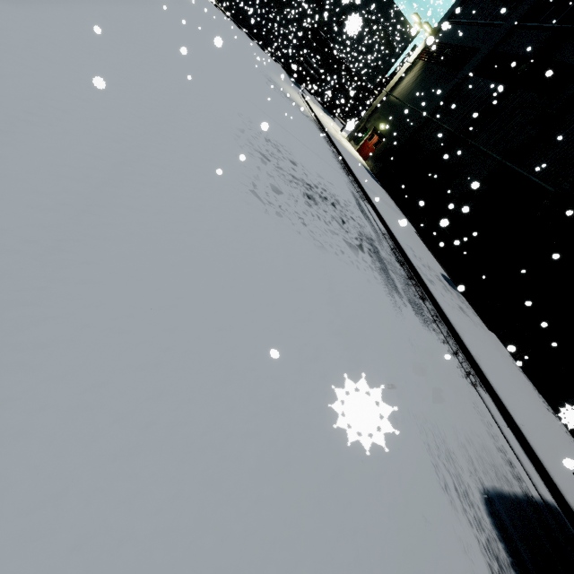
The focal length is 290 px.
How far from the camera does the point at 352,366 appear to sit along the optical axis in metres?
4.16

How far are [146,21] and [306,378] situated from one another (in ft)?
42.0

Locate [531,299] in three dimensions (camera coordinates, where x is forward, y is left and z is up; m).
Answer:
(10.88, -9.27, -0.46)

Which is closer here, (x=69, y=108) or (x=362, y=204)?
(x=69, y=108)

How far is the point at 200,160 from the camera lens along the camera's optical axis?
17.5 feet

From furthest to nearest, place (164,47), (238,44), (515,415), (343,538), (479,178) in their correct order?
(238,44)
(479,178)
(164,47)
(515,415)
(343,538)

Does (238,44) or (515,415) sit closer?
(515,415)

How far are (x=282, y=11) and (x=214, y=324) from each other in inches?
2103

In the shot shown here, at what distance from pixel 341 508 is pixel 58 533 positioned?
2.12m

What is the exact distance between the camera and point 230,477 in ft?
7.16

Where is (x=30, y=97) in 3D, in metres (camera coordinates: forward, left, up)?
(3.52, 3.15, 2.33)

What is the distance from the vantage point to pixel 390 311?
650 centimetres

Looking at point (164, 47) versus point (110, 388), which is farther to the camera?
point (164, 47)

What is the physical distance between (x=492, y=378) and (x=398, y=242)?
18.5 ft

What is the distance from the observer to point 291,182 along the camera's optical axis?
26.6 ft

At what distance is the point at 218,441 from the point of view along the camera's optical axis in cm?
229

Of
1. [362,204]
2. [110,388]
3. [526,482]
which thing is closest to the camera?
[110,388]

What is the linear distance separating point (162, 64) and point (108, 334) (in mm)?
8612

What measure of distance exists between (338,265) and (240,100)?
8.46 metres

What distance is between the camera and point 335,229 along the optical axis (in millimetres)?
7938

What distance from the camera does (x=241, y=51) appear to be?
22203 millimetres

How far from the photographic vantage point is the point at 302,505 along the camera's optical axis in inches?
94.0

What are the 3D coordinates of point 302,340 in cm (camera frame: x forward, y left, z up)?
(381, -21, -71)
